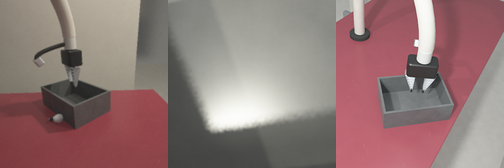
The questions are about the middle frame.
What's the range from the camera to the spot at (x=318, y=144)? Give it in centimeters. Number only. 22.2
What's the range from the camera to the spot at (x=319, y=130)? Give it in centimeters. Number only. 21.7
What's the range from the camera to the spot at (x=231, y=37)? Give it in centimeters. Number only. 20.2
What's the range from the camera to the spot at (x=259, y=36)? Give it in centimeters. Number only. 19.8
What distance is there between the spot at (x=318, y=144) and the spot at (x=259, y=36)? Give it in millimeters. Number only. 70
